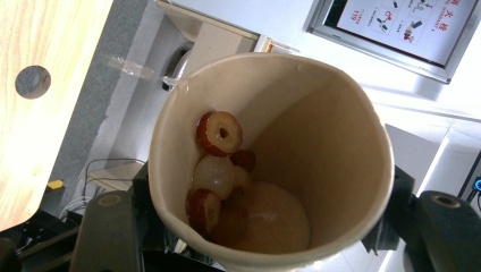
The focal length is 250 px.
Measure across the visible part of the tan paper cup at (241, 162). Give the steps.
True span ≈ 6.9 cm
Opposite edges: (149, 162), (391, 162)
Span in the image = 391 − 149 = 242 px
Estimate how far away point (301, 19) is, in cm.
136.7
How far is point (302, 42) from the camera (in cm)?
137.7
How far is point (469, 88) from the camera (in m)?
1.322
